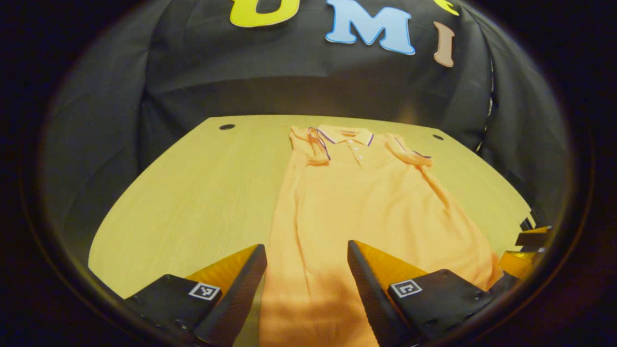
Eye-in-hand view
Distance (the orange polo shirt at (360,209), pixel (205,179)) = 30.0 cm
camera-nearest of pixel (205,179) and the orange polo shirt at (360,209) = The orange polo shirt at (360,209)
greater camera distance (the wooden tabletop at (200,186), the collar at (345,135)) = The collar
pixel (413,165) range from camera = 38.5 cm
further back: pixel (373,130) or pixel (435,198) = Pixel (373,130)
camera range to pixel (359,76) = 59.4 cm
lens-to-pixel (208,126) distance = 56.2 cm
